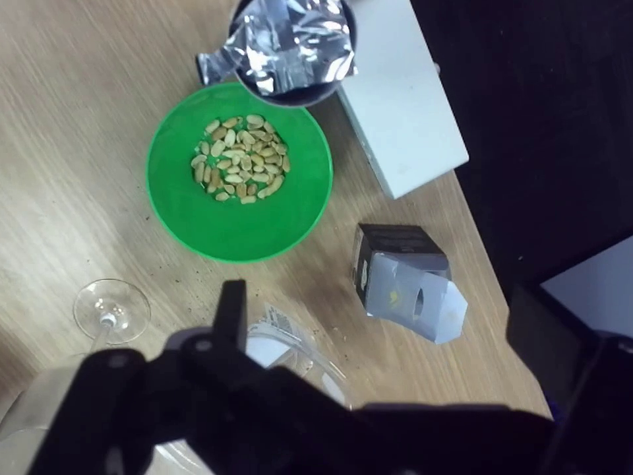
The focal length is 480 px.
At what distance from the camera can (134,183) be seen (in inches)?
17.87

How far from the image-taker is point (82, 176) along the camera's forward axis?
444mm

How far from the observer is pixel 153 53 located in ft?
1.365

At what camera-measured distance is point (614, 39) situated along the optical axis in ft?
4.084

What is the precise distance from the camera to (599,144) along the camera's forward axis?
1.339 metres

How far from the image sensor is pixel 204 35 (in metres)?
0.417

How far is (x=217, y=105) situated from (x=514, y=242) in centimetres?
118.5

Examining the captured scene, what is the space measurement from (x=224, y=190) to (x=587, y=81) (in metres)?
1.177

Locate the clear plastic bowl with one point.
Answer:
(299, 359)

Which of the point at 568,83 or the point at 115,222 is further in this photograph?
the point at 568,83

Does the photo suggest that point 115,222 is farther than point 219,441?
Yes

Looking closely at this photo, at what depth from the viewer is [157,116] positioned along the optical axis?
436mm

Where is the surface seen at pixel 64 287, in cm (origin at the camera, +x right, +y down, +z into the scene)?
(-25.8, 5.1, 48.2)

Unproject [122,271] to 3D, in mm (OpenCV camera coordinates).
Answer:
(-199, 35, 485)

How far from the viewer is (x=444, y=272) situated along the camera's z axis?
1.348 feet

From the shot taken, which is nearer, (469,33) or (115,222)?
(115,222)

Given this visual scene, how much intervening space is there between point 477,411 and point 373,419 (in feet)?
0.082

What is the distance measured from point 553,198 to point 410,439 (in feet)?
4.744
